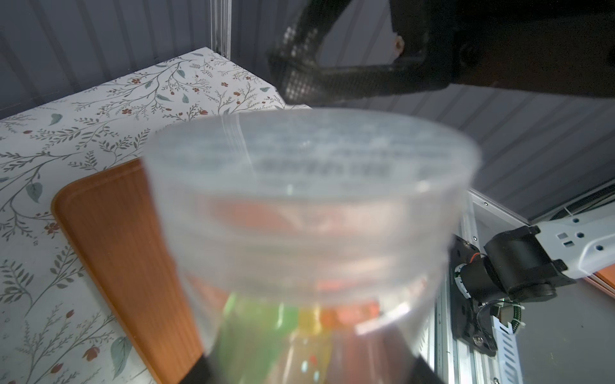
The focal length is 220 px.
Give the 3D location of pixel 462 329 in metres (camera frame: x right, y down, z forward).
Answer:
(0.254, 0.212, 0.351)

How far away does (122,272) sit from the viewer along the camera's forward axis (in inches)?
10.13

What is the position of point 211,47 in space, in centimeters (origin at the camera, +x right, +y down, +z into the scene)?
(-27.8, -39.2, 62.6)

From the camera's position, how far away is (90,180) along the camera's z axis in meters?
0.298

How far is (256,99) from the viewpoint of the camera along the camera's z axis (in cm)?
53.3

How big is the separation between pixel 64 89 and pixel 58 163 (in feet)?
0.533

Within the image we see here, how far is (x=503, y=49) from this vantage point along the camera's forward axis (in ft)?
0.241

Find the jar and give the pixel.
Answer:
(299, 266)

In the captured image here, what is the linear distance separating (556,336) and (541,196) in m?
0.319

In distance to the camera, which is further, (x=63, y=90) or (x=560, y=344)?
(x=560, y=344)

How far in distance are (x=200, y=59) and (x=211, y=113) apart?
20.5 cm

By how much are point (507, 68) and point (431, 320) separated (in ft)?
1.276

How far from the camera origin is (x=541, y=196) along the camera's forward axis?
0.558 meters

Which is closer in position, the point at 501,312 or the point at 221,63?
the point at 501,312

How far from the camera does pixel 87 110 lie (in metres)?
0.371

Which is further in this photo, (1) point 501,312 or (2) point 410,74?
(1) point 501,312

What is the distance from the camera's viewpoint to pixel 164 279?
0.267m

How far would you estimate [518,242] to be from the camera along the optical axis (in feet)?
1.033
